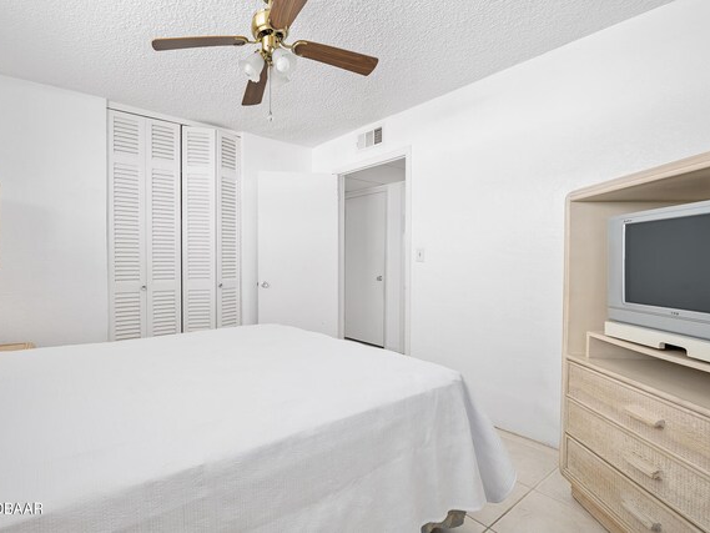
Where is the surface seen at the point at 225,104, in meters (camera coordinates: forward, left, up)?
(2.86, 1.09, 1.35)

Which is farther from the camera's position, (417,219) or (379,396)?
(417,219)

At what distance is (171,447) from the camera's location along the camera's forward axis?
771mm

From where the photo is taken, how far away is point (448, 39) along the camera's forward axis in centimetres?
203

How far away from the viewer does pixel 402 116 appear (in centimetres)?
308

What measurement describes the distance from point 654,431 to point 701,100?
1.53 meters

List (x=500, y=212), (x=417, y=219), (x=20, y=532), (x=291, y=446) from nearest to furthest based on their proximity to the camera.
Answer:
(x=20, y=532) → (x=291, y=446) → (x=500, y=212) → (x=417, y=219)

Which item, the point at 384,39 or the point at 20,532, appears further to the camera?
the point at 384,39

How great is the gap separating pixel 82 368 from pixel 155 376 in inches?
12.6

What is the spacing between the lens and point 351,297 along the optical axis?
493 centimetres

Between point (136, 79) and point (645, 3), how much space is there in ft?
10.1

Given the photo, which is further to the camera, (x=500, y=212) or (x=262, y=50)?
(x=500, y=212)

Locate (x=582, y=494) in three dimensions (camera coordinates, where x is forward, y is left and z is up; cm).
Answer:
(162, -102, -103)

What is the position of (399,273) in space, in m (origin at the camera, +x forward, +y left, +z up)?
(4.40, -0.55, -0.09)

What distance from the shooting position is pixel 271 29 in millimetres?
1461

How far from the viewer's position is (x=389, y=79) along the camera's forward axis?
2494 millimetres

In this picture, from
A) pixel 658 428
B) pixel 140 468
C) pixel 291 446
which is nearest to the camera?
pixel 140 468

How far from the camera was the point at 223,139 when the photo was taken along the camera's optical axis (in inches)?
133

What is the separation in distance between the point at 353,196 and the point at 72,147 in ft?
10.3

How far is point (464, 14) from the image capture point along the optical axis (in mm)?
1830

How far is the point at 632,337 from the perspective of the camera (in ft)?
4.78

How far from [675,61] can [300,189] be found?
112 inches

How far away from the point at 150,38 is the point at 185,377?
1.98 m
